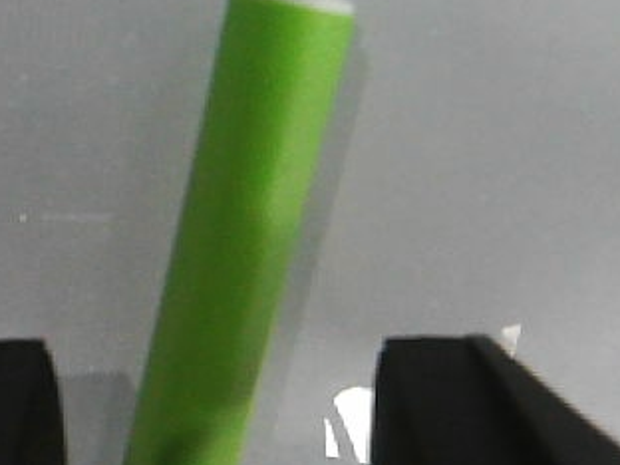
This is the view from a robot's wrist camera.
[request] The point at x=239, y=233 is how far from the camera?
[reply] Depth: 12.0 cm.
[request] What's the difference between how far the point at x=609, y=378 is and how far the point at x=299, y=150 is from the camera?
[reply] Approximately 2.5 cm.
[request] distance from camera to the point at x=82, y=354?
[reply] Maybe 13.9 cm.
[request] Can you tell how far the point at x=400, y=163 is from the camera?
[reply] Approximately 13.5 cm.
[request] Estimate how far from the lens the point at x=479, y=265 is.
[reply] Looks like 13.9 cm.
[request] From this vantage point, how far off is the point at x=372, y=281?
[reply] About 13.9 cm.
